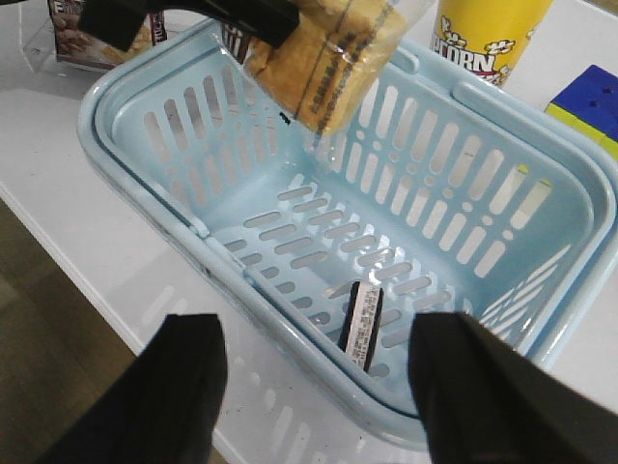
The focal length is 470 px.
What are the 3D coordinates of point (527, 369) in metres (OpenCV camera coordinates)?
(0.038, 0.025, 0.082)

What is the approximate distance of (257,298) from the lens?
242mm

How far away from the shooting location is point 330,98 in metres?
0.296

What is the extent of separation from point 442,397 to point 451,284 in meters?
0.379

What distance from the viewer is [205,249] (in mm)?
255

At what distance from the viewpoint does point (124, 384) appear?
0.280ft

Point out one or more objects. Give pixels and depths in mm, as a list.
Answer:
- tissue [364,324]: 366 mm
- yellow popcorn cup [483,33]: 467 mm

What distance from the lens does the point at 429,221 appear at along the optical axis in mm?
433

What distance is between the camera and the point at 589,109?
461 millimetres

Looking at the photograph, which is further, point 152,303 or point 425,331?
point 152,303

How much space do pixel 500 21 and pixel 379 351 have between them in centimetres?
32.6

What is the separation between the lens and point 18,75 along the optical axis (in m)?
0.591

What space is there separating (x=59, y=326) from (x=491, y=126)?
1.297 meters

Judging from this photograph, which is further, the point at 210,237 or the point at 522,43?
the point at 522,43

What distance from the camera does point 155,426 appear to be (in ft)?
0.245

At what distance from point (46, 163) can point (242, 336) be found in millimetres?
293

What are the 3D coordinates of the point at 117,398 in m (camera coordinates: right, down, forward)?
(-0.032, 0.030, 0.082)

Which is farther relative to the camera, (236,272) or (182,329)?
(236,272)
